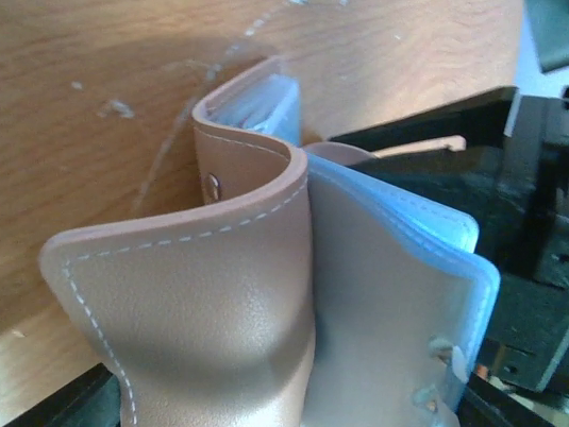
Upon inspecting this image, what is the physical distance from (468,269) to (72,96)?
0.096 m

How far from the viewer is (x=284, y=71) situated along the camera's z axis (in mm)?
165

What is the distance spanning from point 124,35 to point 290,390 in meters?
0.099

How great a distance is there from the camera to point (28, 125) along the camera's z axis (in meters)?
0.094

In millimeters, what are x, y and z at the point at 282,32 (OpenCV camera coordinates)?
(-1, -69, 160)

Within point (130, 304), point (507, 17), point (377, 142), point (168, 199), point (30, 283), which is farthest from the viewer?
point (507, 17)

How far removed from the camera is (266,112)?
14.4 cm

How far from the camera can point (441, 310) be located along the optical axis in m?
0.076

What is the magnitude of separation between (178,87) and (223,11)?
0.031 metres

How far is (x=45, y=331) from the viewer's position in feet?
0.344

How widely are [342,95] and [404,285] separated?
0.143 metres

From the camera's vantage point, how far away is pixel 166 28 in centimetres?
11.9

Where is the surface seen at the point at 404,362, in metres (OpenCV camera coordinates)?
(0.025, 0.031, 0.085)

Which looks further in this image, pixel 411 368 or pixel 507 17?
pixel 507 17

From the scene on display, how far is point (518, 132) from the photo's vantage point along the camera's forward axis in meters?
0.132

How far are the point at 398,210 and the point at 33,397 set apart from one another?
0.342 ft

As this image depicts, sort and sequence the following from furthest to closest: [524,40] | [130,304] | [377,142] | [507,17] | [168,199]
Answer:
[524,40] → [507,17] → [377,142] → [168,199] → [130,304]

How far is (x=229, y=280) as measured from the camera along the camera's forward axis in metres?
0.076

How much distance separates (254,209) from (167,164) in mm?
63

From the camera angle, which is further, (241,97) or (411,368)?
(241,97)

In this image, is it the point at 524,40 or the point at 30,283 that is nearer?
the point at 30,283

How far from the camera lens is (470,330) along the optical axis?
0.243 ft

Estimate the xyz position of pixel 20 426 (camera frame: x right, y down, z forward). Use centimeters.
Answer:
(-4.0, 3.2, 6.0)
